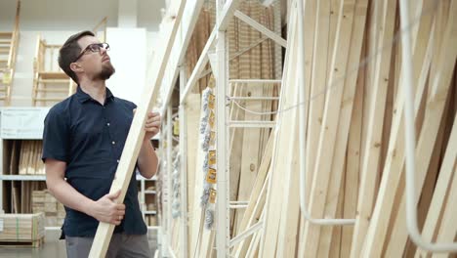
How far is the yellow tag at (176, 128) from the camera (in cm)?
684.0
